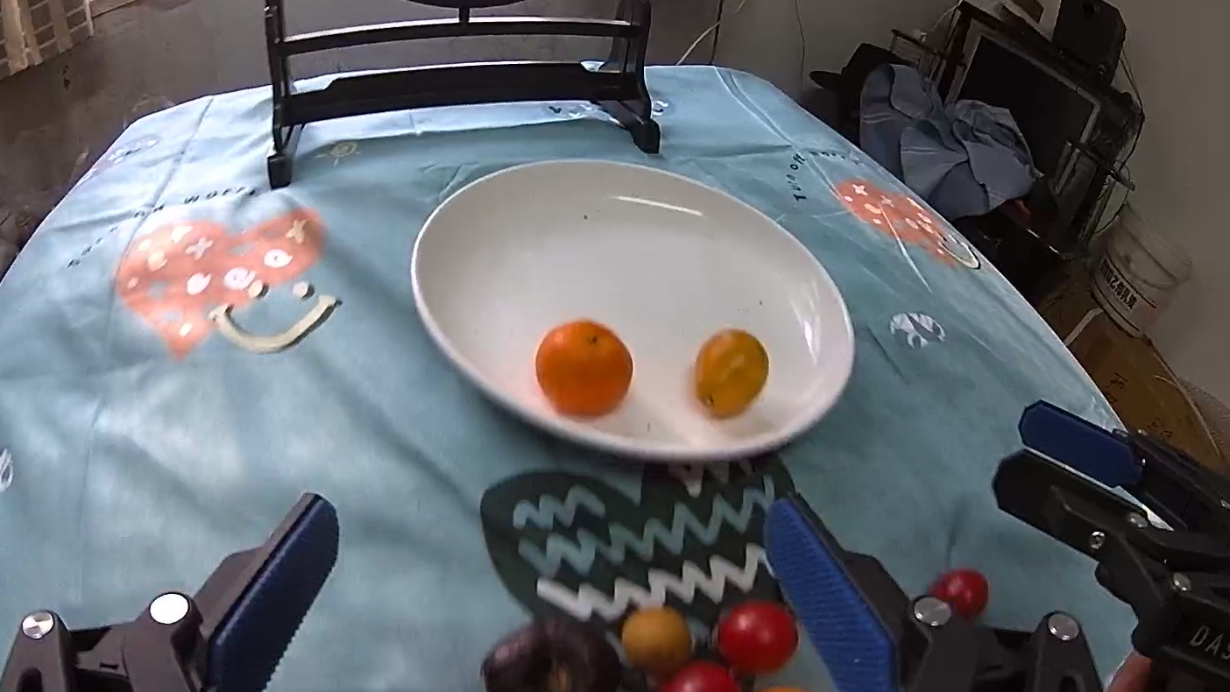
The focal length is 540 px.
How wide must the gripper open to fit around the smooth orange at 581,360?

5cm

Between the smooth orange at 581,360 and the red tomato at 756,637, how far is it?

14cm

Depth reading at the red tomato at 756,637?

17cm

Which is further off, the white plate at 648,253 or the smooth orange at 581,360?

the white plate

